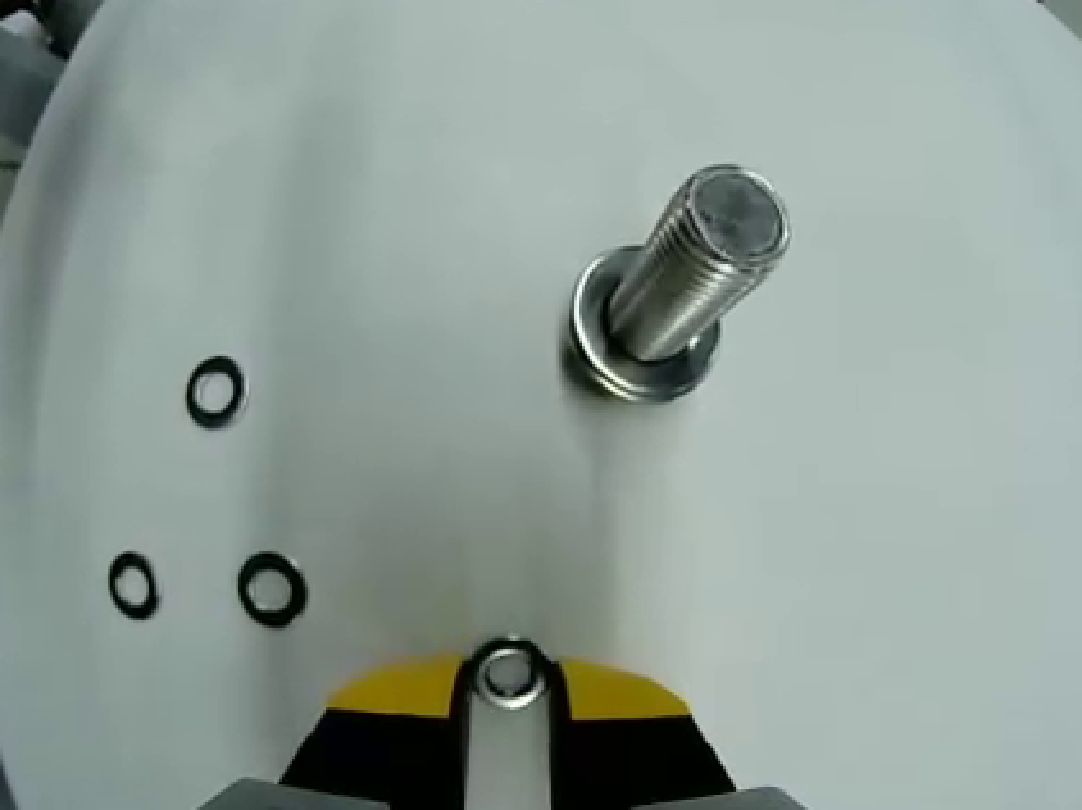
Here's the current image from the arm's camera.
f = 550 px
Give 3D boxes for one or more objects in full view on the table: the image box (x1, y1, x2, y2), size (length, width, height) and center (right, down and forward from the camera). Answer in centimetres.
- silver metal bolt: [569, 164, 790, 402], [3.5, 2.7, 6.6], [2.2, -1.9, 10.4] cm

